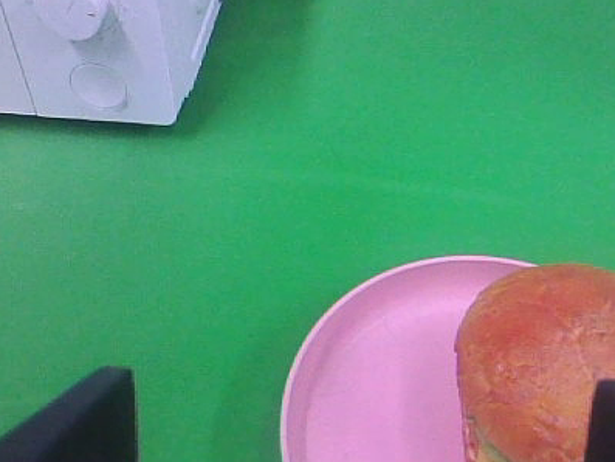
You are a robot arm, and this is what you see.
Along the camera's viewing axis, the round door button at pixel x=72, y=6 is 17.6 inches out.
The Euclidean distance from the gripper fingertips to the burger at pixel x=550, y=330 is 8.4 inches.
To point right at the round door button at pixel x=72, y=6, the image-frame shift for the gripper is up.
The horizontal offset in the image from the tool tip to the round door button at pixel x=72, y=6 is 6.4 inches to the left.
